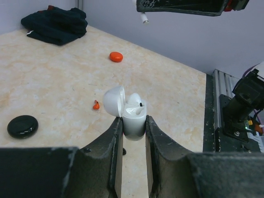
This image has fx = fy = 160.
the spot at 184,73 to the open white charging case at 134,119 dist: 571 mm
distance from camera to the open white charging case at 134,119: 128 mm
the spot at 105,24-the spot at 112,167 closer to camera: the spot at 112,167
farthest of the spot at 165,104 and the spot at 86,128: the spot at 165,104
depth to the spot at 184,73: 647 mm
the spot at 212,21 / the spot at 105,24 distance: 493 mm
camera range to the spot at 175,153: 72 mm
